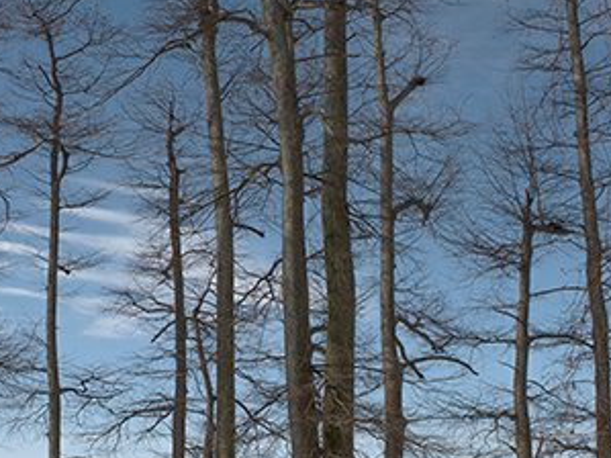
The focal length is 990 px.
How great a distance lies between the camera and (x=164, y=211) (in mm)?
17627

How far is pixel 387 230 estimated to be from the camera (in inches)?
632

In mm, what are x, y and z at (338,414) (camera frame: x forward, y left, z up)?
(9434, -282, -1743)

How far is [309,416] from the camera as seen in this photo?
373 inches

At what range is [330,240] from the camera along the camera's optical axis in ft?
33.3

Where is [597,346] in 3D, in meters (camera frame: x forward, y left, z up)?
(12.72, -3.45, -1.44)

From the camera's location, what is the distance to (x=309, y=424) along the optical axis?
9.46 m

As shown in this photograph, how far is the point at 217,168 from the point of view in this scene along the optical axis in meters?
16.0

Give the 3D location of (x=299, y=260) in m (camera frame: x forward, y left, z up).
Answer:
(9.80, 0.09, -0.32)

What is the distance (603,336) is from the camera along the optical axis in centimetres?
1281

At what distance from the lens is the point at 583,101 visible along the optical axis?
13.3m

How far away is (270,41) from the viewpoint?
405 inches

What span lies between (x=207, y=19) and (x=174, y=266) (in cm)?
794
